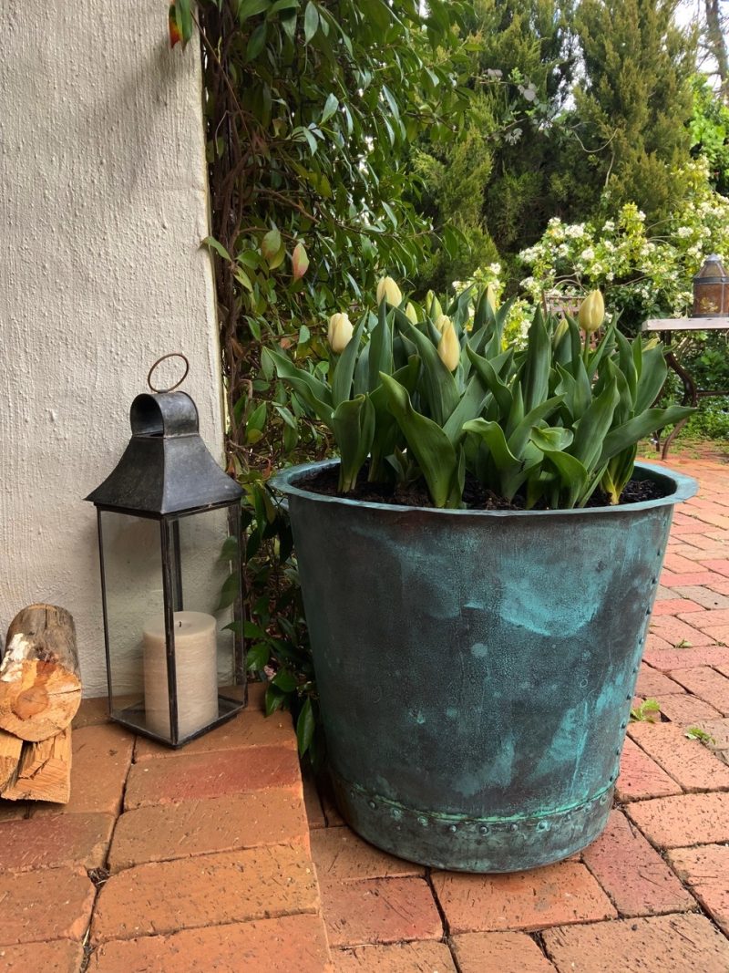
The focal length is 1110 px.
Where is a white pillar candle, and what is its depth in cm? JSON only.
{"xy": [187, 672], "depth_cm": 152.9}
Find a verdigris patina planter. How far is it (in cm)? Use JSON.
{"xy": [477, 666], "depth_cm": 136.1}
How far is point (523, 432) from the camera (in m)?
1.343
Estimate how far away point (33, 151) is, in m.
1.517
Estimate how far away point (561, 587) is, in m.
1.344
